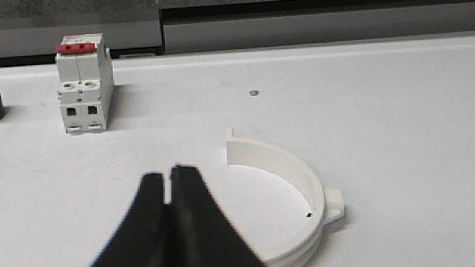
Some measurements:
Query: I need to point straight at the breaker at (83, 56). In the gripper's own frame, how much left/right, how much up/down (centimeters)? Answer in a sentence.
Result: Move the gripper 7.3 centimeters to the left and 8.9 centimeters down.
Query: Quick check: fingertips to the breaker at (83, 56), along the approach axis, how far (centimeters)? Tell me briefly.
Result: 33.6 centimeters or so.
